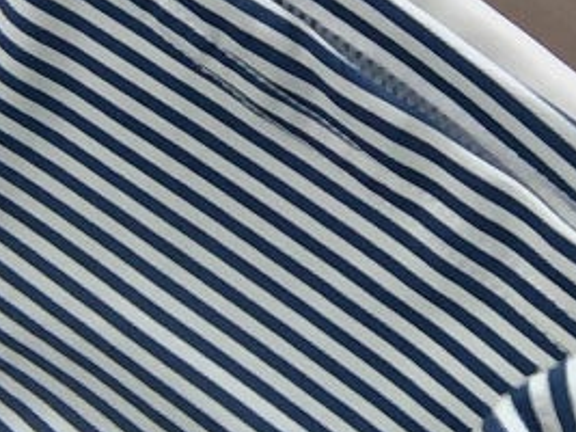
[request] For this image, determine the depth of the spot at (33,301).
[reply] About 0.229 metres.
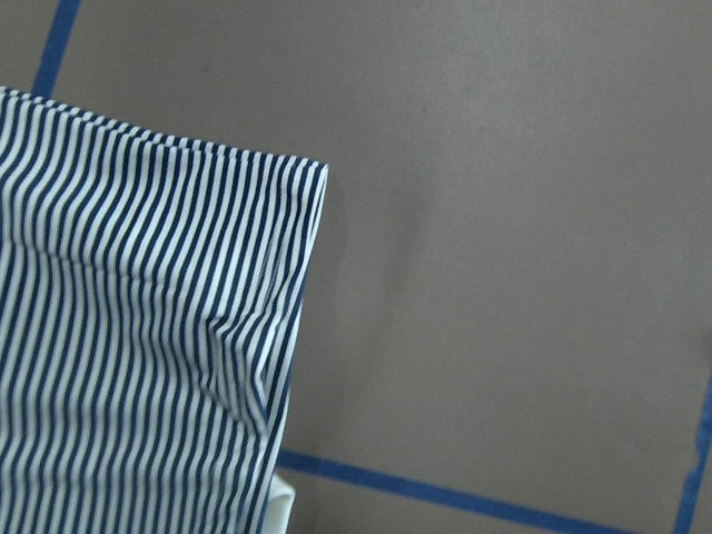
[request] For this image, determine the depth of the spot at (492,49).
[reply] About 0.286 metres.
